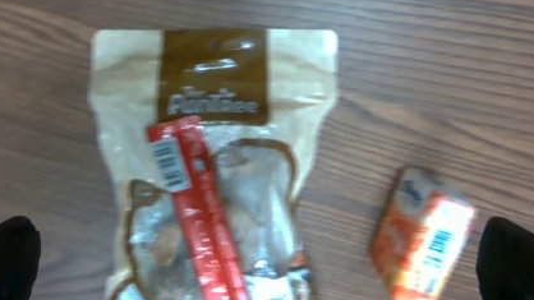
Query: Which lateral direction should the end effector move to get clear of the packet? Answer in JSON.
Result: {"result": "left"}
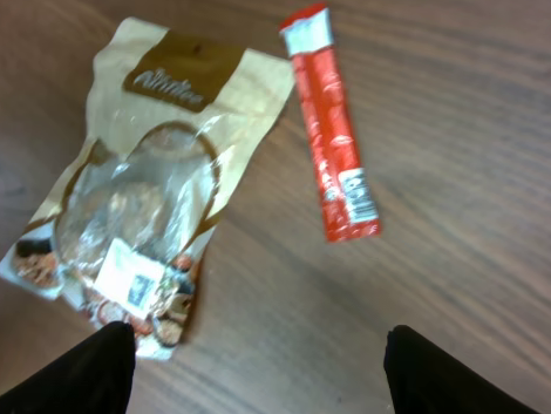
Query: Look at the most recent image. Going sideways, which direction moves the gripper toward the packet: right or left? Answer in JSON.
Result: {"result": "left"}
